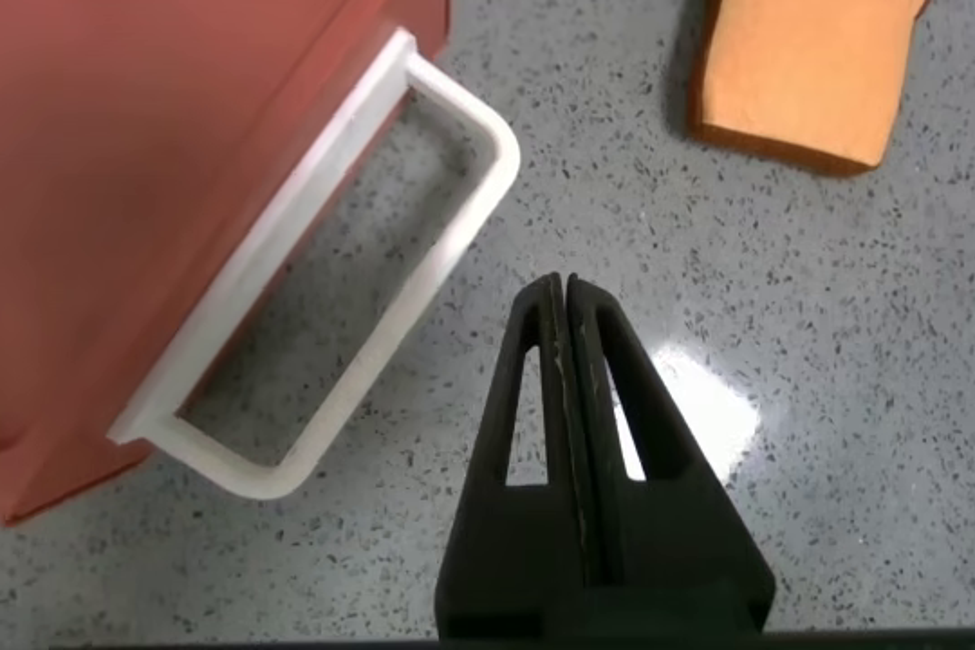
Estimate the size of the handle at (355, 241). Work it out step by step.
True span: about 14.7 cm
Opposite edges: (196, 469), (464, 88)
Span in pixels = sqrt((464 - 196)^2 + (469 - 88)^2) = 466 px
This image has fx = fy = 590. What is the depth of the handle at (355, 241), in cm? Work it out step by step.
Distance = focal length * true span / span in pixels = 590 * 14.7 / 466 = 18.6 cm
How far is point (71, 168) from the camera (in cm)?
15.0
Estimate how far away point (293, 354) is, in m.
0.226
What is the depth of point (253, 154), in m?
0.150
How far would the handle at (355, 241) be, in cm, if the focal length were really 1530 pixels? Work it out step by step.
Distance = focal length * true span / span in pixels = 1530 * 14.7 / 466 = 48.3 cm
